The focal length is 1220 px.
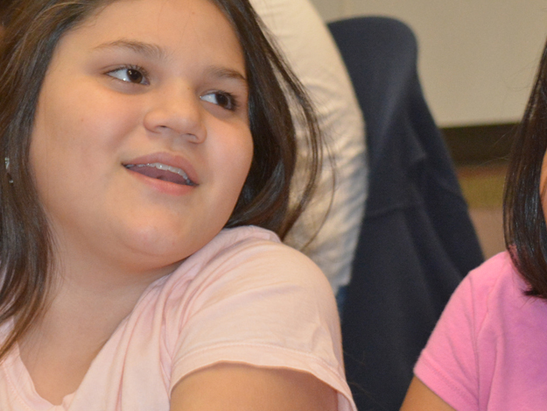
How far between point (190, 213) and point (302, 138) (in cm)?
56

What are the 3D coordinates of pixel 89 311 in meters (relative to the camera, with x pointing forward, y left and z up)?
(1.19, 0.17, -0.10)

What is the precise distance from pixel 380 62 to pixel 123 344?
0.82 meters

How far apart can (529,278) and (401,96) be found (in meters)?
0.57

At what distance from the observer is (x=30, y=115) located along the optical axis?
44.9 inches

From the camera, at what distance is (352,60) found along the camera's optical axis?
1.89 metres

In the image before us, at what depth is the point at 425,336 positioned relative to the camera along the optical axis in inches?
65.6

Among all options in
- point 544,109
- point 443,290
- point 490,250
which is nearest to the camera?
point 544,109

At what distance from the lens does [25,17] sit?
1.16 metres

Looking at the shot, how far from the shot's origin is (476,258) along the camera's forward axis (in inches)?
68.5

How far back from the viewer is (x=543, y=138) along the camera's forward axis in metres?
1.04

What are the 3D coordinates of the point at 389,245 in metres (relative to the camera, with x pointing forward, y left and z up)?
(1.65, -0.16, -0.05)

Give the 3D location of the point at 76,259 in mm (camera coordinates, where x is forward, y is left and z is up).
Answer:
(1176, 185, -51)

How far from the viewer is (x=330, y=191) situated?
164 cm

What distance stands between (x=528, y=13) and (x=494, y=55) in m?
0.18

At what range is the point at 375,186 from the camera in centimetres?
164

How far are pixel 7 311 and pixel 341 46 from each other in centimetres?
92

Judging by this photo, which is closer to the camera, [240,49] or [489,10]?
[240,49]

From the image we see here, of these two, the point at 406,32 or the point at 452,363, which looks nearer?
the point at 452,363

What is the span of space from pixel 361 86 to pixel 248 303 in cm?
85

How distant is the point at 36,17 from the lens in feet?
3.75

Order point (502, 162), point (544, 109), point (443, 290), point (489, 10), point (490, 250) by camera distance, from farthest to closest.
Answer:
point (489, 10) > point (490, 250) > point (443, 290) > point (502, 162) > point (544, 109)

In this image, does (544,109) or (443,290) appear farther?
(443,290)
